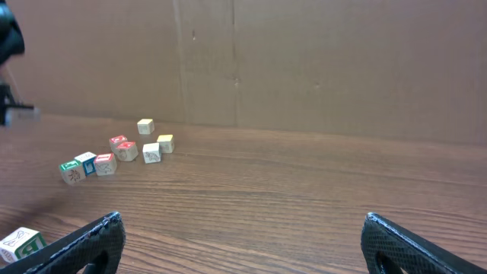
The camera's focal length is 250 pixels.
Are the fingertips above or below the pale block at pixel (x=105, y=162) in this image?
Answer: Below
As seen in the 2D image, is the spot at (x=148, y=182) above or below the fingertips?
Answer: Above
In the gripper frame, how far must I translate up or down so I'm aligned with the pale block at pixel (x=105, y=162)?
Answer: Down 16.2 centimetres
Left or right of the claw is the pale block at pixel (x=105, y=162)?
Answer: Left
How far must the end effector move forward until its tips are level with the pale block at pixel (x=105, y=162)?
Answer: Approx. 31.9 centimetres
